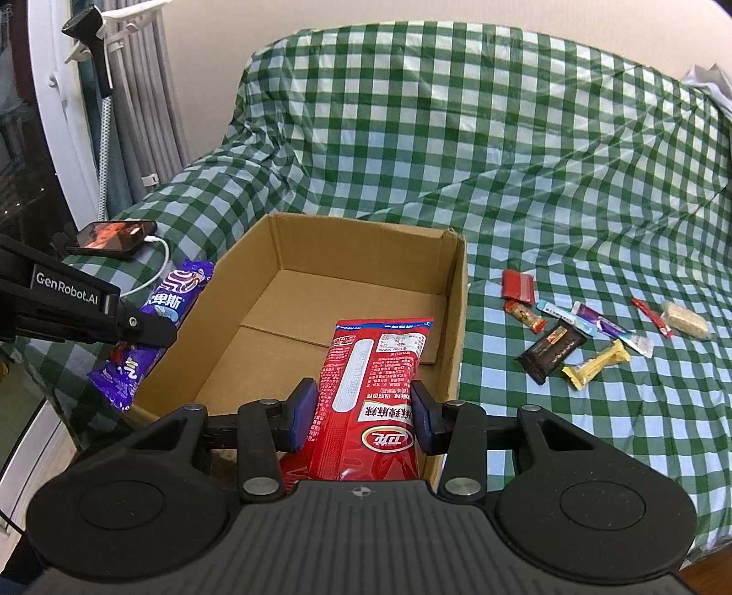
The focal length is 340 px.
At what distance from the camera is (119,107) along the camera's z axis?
0.567m

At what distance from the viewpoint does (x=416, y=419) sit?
115mm

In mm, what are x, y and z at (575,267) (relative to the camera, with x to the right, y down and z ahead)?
(389, -69, 537)

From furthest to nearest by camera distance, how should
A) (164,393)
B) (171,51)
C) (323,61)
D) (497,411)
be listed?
(171,51), (323,61), (497,411), (164,393)

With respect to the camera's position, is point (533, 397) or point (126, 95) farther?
point (126, 95)

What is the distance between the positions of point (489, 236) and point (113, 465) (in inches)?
24.77

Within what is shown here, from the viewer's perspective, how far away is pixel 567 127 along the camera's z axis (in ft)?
1.695

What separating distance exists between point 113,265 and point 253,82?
525mm

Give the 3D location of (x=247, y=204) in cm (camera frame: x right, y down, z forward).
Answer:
(-20.6, -18.3, 57.6)

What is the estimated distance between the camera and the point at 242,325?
1.424 ft

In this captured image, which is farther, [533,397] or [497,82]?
[497,82]

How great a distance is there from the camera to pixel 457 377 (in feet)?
0.834

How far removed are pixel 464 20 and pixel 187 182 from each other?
0.667 metres

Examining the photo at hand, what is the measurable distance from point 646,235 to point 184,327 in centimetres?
82.3

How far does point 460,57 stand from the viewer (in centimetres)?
51.6

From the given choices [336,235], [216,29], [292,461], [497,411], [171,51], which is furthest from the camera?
[171,51]

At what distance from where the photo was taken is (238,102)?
0.690 m

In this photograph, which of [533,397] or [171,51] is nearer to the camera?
[533,397]

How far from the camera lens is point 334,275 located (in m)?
0.503

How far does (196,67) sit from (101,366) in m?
0.924

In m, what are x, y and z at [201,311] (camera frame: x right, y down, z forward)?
(-0.179, 0.006, 0.355)

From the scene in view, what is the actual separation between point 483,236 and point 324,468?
22.35 inches

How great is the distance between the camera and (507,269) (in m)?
0.539
